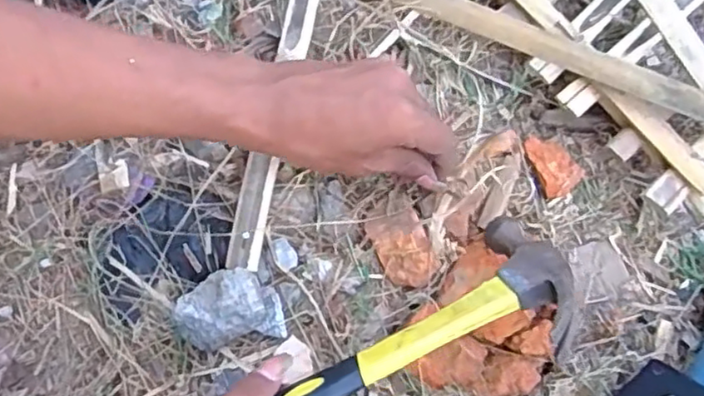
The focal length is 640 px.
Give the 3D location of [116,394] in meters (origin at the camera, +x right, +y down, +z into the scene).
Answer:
(-0.145, 0.122, 0.396)

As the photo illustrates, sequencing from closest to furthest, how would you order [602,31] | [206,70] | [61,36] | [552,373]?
[61,36], [206,70], [552,373], [602,31]

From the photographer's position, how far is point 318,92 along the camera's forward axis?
35.8 centimetres

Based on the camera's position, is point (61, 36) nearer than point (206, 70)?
Yes

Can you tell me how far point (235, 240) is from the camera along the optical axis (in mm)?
406

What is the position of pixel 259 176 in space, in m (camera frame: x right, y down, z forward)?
(-0.060, -0.014, 0.417)

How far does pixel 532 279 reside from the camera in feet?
1.136

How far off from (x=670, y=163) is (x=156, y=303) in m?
0.346

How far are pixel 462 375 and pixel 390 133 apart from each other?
0.165m

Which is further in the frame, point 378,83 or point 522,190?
point 522,190

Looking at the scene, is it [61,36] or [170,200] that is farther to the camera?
[170,200]

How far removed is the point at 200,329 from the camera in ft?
1.280

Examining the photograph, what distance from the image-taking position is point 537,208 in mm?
443

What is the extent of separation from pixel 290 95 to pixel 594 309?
0.250 meters

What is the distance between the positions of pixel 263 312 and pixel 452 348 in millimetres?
124

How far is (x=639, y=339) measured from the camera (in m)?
0.422

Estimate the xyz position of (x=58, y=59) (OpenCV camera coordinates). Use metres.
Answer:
(-0.134, -0.063, 0.292)

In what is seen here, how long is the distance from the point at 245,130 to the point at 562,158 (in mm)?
225

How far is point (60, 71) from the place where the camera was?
0.957 feet

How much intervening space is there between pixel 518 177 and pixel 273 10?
20.6cm

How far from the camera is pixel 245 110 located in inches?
13.43

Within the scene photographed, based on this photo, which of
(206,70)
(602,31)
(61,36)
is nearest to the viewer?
(61,36)

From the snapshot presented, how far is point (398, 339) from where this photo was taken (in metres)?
0.344
